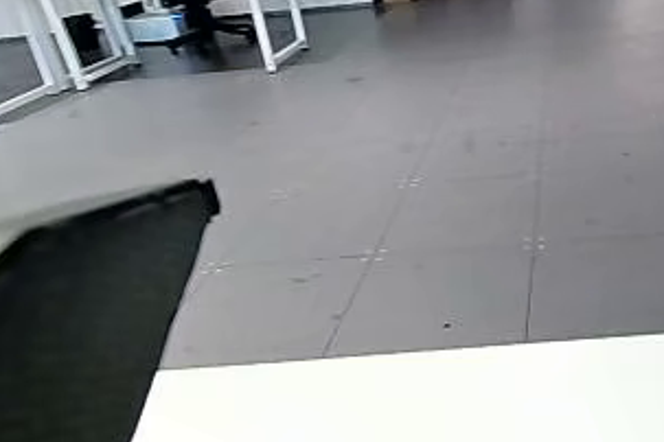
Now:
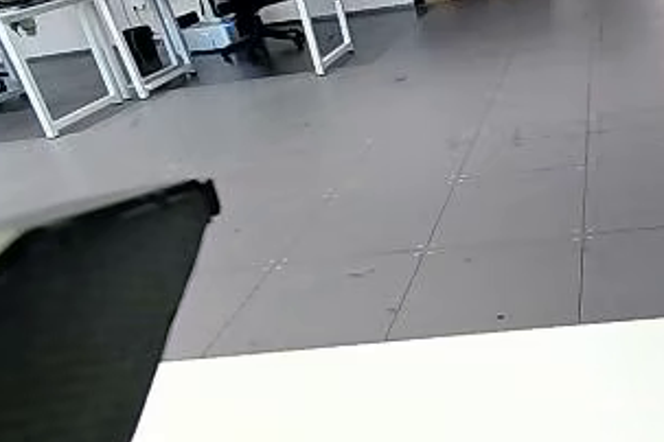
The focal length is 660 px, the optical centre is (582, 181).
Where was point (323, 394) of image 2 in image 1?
[249, 421]
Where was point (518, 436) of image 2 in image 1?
out of view
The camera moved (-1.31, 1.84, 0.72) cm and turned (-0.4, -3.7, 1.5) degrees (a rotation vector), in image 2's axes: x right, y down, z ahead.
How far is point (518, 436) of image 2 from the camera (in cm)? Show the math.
Same point in image 1: out of view, so can't triangulate
Depth: about 40.2 cm
